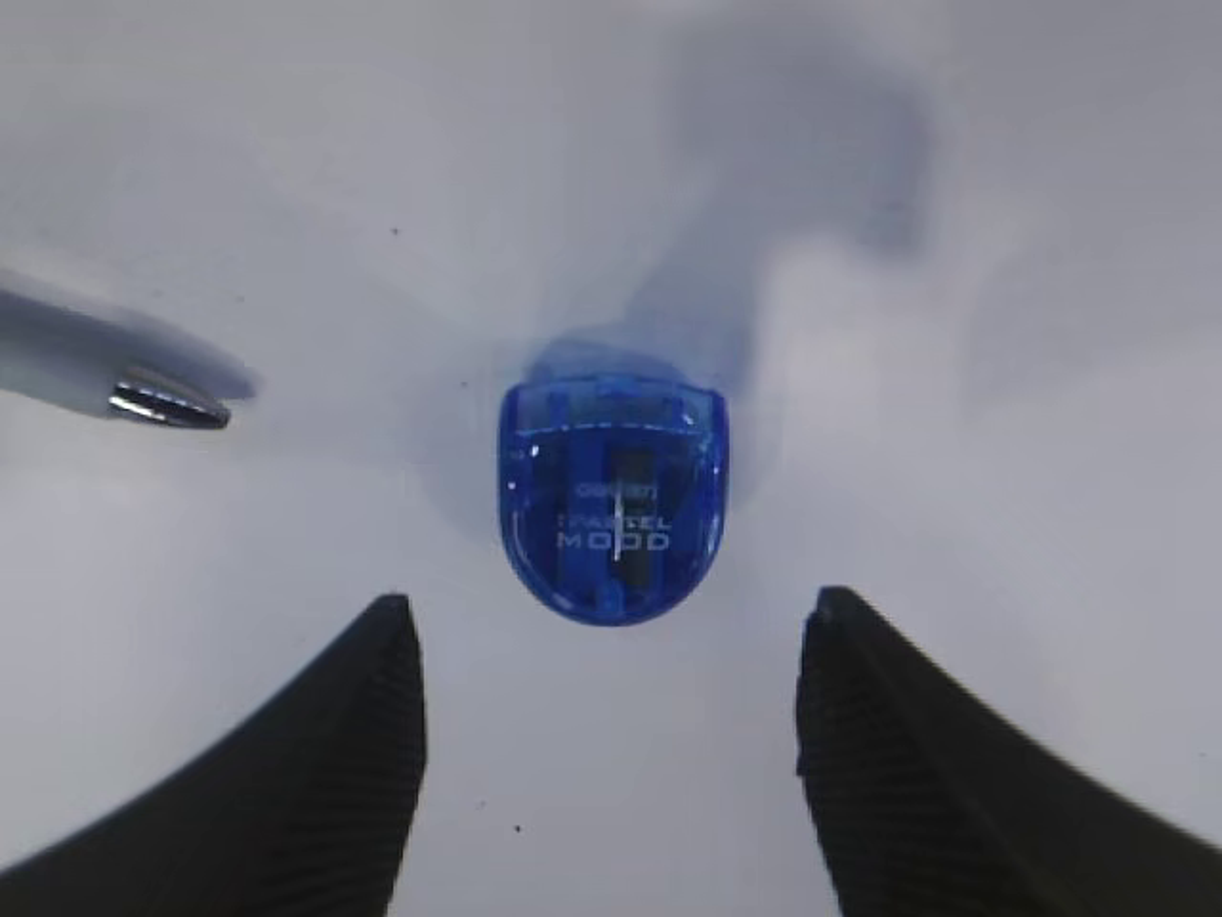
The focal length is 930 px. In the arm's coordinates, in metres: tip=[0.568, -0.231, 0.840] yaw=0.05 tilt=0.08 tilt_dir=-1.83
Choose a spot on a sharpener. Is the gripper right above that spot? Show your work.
Sharpener: pixel (617, 501)
Going straight down, the gripper lands at: (607, 507)
Offset right in the image ≈ 0.001 m
Offset up in the image ≈ 0.001 m
Image right, in the arm's axes = (cos(yaw), sin(yaw)) = (cos(0.05), sin(0.05)) = (0.999, 0.050)
Image up, in the arm's axes = (-sin(yaw), cos(yaw)) = (-0.050, 0.999)
Move = offset right × image right + offset up × image up = 0.001 × (0.999, 0.050) + 0.001 × (-0.050, 0.999) = (0.001, 0.001) m
Goal = tip + move = (0.568, -0.231) + (0.001, 0.001) = (0.569, -0.230) m
Length of the move = √(0.001² + 0.001²) = 0.001 m
Lined up (within 0.02 m)? 0.001 < 0.02, so yes
